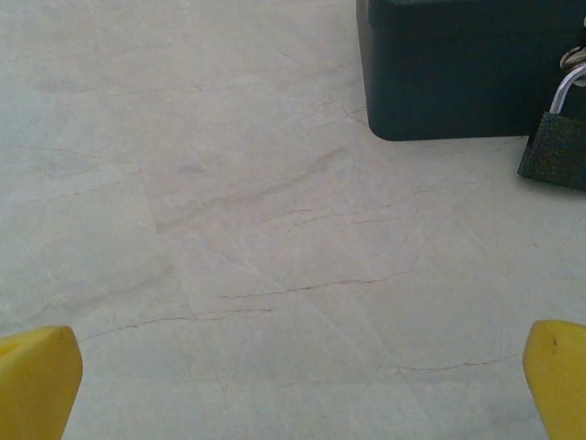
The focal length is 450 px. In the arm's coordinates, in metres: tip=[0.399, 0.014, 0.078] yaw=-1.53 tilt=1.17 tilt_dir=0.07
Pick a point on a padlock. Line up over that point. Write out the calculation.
Padlock: at (571, 151)
Spot straight below the gripper: (315, 422)
Error right in the picture ≈ 0.107 m
Error up in the picture ≈ 0.088 m
Picture right, in the arm's axes = (cos(yaw), sin(yaw)) = (cos(-1.53), sin(-1.53)) = (0.041, -0.999)
Picture up, in the arm's axes = (-sin(yaw), cos(yaw)) = (0.999, 0.041)
Move = error right × picture right + error up × picture up = 0.107 × (0.041, -0.999) + 0.088 × (0.999, 0.041) = (0.092, -0.103) m
Target = tip + move = (0.399, 0.014) + (0.092, -0.103) = (0.491, -0.089) m
Length of the move = √(0.092² + (-0.103)²) = 0.138 m
Lined up to begin with (within 0.02 m)? 0.138 ≥ 0.02, so no
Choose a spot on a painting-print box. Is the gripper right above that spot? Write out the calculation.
Painting-print box: at (469, 65)
Spot straight below the gripper: (315, 422)
Error right in the picture ≈ 0.069 m
Error up in the picture ≈ 0.115 m
Picture right, in the arm's axes = (cos(yaw), sin(yaw)) = (cos(-1.53), sin(-1.53)) = (0.041, -0.999)
Picture up, in the arm's axes = (-sin(yaw), cos(yaw)) = (0.999, 0.041)
Move = error right × picture right + error up × picture up = 0.069 × (0.041, -0.999) + 0.115 × (0.999, 0.041) = (0.118, -0.064) m
Target = tip + move = (0.399, 0.014) + (0.118, -0.064) = (0.517, -0.050) m
Length of the move = √(0.118² + (-0.064)²) = 0.134 m
Lined up (within 0.02 m)? 0.134 ≥ 0.02, so no
